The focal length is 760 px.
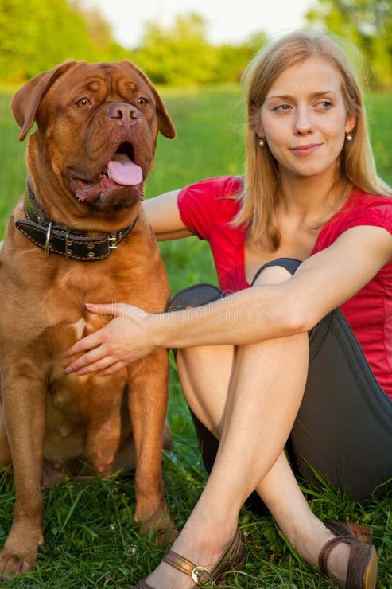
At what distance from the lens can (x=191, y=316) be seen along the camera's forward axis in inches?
93.7

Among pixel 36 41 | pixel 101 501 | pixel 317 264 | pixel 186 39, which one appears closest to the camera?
pixel 317 264

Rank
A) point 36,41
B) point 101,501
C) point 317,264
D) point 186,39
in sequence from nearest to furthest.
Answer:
1. point 317,264
2. point 101,501
3. point 36,41
4. point 186,39

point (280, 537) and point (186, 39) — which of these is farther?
point (186, 39)

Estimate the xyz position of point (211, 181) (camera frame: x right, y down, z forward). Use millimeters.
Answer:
(62, -466, 3139)

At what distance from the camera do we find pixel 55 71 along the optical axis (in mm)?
2578

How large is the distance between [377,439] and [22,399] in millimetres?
1163

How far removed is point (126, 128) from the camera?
2513 mm

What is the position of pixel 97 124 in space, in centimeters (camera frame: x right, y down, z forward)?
(-32, -56, 251)

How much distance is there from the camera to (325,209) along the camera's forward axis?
282 cm

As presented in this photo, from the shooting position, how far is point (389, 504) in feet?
8.34

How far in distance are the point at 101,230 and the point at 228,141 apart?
8.55 m

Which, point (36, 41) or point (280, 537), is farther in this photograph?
point (36, 41)

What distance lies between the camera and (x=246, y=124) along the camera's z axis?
9.77 ft

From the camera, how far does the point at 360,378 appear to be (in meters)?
2.35

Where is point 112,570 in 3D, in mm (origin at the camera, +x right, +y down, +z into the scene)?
(-257, 848, 2330)

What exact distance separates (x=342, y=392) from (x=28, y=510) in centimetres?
110

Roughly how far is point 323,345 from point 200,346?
38 centimetres

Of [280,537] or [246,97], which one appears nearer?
[280,537]

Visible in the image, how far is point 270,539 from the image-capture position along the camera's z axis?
243cm

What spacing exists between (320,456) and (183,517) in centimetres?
56

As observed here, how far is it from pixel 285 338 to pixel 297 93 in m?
0.94

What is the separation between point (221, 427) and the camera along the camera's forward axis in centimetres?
242
